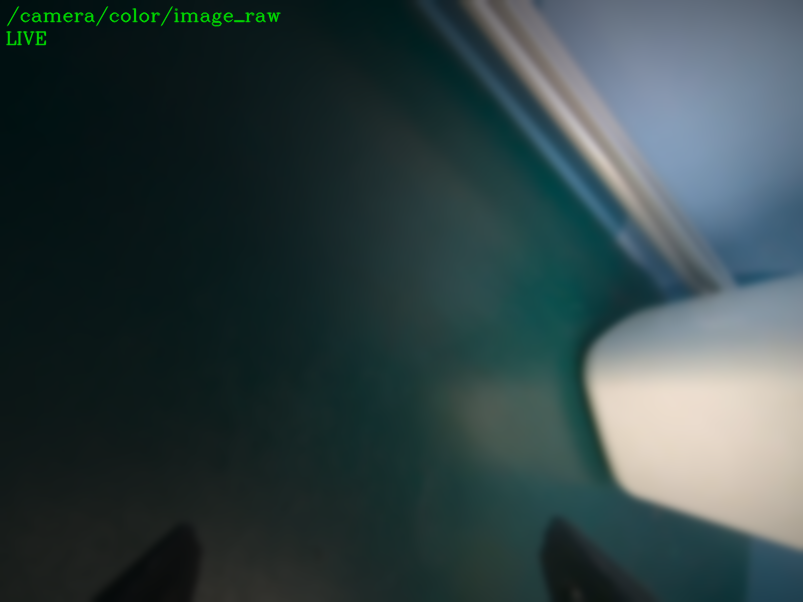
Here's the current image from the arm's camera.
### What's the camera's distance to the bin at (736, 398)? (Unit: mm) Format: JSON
{"answer_mm": 290}

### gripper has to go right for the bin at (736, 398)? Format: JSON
{"answer": true}

